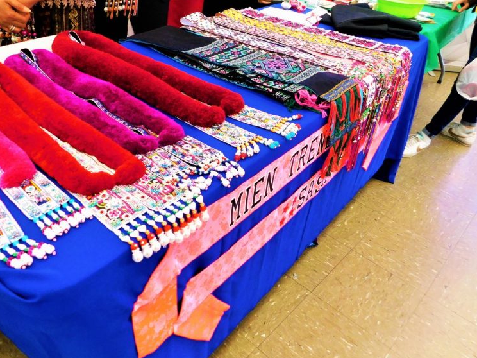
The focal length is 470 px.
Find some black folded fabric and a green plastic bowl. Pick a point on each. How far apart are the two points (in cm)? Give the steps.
Black folded fabric: pixel (245, 65), depth ≈ 152.4 cm
Green plastic bowl: pixel (401, 4), depth ≈ 221.8 cm
Difference in the image plane ≈ 88.5 cm
Depth difference = 221.8 - 152.4 = 69.4 cm
Straight-line distance = sqrt(difference in the image plane^2 + depth difference^2) = sqrt(88.5^2 + 69.4^2) = 112.5 cm
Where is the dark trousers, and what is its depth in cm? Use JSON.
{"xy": [455, 97], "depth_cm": 257.1}
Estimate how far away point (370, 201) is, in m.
2.224
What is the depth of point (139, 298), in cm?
103.6
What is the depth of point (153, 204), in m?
1.012
